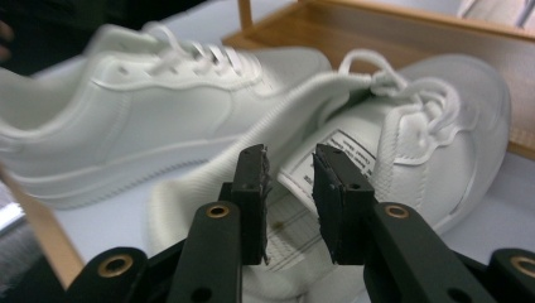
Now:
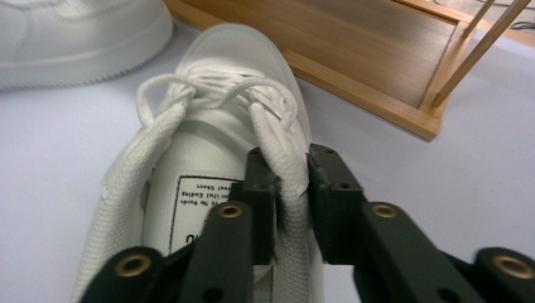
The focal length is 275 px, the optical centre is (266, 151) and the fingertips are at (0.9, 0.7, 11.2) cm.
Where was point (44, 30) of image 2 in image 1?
[243, 109]
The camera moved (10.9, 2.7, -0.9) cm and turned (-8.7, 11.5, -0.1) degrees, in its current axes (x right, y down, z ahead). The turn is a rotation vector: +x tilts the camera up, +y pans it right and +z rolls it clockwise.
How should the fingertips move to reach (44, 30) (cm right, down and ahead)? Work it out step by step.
Match in image 1: (243, 109)
Lens distortion: small
With the camera's turn undone = (243, 109) rotated by (8.7, -11.5, 0.1) degrees = (184, 62)
Parallax in x = 184 − 44 = 140 px
Pixels from centre = 184 − 266 = -82 px
Depth = (focal length × move right − pixels from centre × move ahead) / parallax = (275 × 10.9 − (-82) × (-0.9)) / 140 = (2997.5 − 73.8) / 140 = 2923.7 / 140 = 20.9 cm
Right of the camera = (x − centre x) × depth / focal length = (44 − 266) × 20.9 / 275 = -16.9 cm
Down from the camera = (y − centre y) × depth / focal length = (30 − 151) × 20.9 / 275 = -9.2 cm
Offset = (right, down, depth) − fingertips = (-16.9, -9.2, 20.9) − (0.9, 0.7, 11.2) = (-17.8, -9.9, 9.7) cm
Would the fingertips close on that exact spot? no
